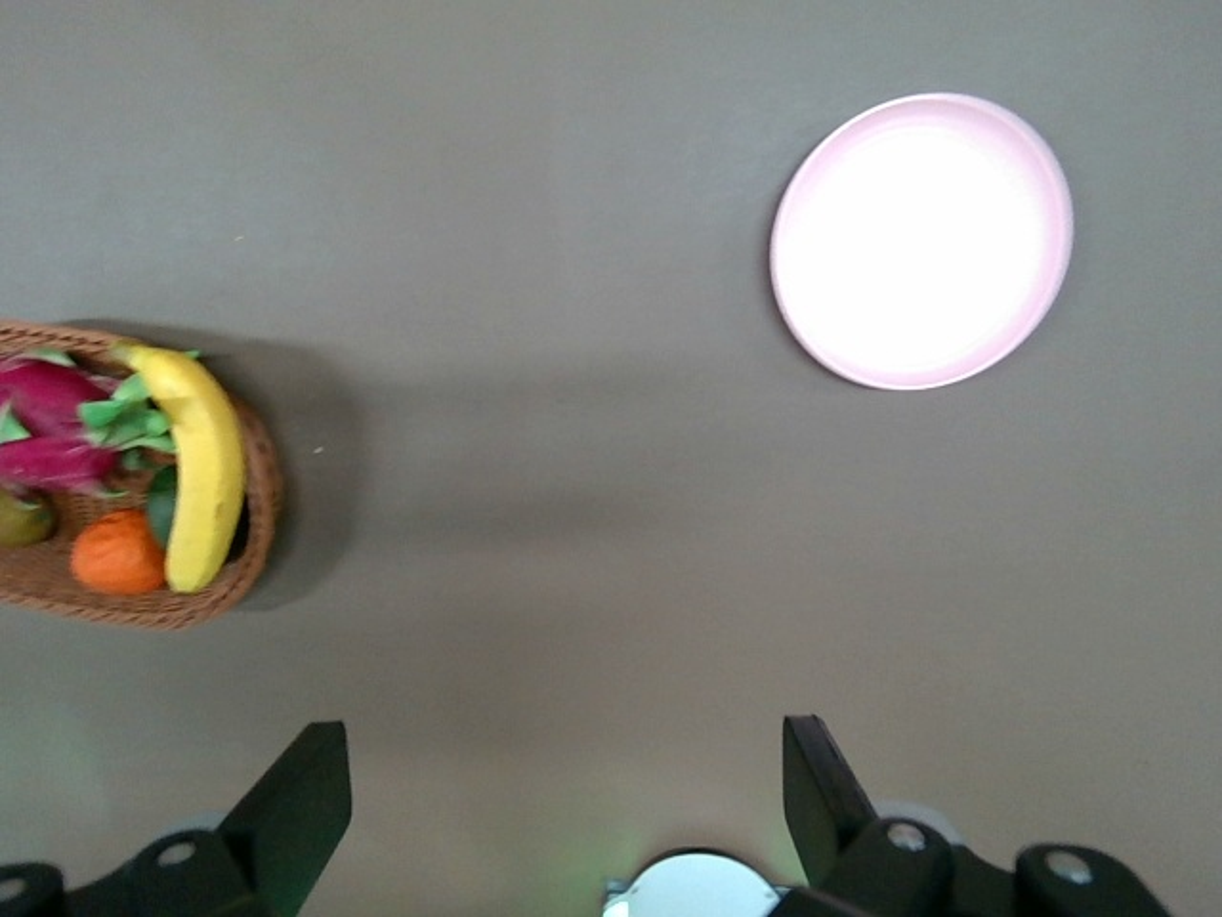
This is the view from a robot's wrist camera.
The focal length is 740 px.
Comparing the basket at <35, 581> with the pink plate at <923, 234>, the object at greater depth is the basket.
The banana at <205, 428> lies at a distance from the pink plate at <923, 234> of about fifty-two centimetres.
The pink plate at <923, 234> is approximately twenty centimetres in width.
